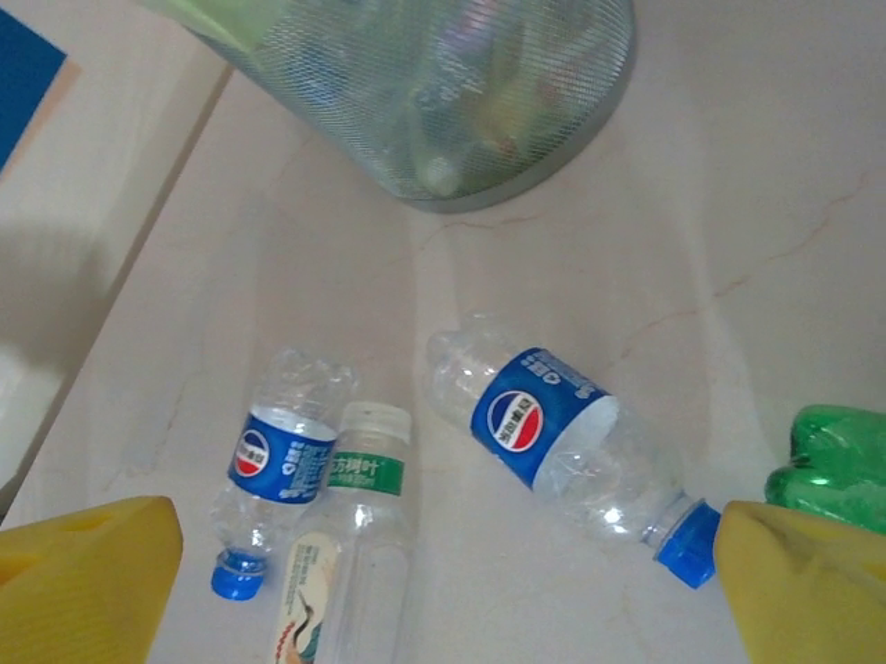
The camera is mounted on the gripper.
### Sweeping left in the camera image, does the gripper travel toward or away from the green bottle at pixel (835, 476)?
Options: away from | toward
away from

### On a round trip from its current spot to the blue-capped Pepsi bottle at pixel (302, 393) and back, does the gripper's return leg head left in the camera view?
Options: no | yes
no

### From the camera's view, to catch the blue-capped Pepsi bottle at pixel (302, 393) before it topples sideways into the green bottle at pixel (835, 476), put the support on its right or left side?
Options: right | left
right

